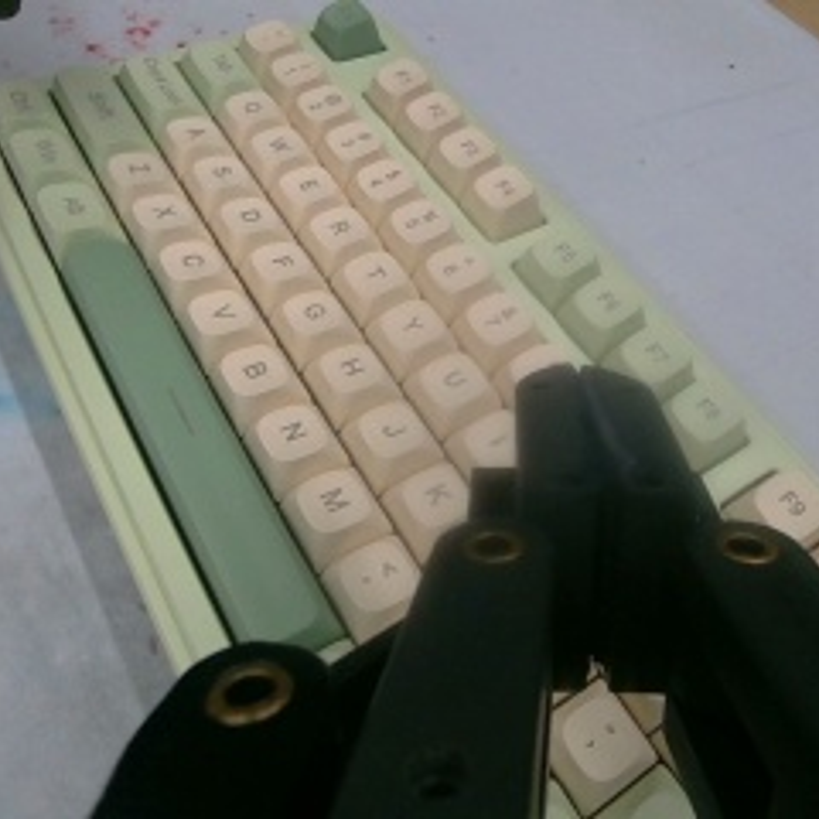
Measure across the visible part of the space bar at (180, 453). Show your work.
Physical size ≈ 1.8 cm
Opposite edges: (150, 470), (232, 427)
Size in pixels = √((232 − 150)² + (470 − 427)²) = 93 px
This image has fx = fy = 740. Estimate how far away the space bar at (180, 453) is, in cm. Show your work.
Distance from the camera = focal length × physical size / size in pixels = 740 × 1.8 / 93 = 14.3 cm
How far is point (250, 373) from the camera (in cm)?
16.6
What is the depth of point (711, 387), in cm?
17.8
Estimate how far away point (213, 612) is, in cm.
14.3
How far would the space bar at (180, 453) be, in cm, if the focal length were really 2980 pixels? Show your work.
Distance from the camera = focal length × physical size / size in pixels = 2980 × 1.8 / 93 = 57.7 cm
